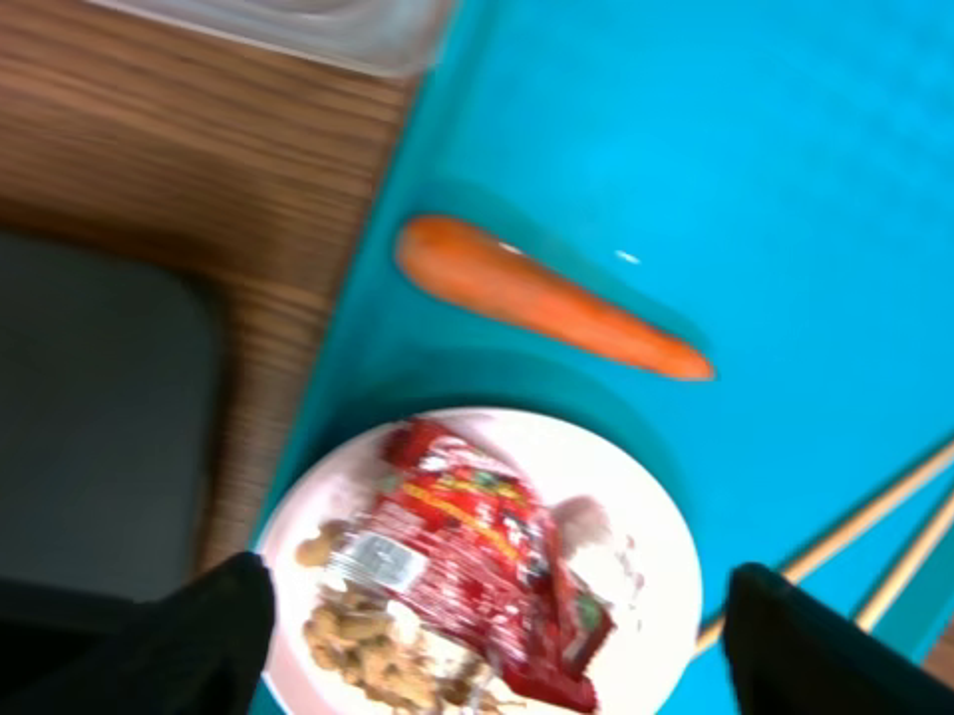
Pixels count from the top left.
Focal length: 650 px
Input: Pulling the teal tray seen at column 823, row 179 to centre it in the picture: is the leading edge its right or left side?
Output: Left.
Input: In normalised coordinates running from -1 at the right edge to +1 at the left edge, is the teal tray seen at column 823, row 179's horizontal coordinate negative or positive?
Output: Negative.
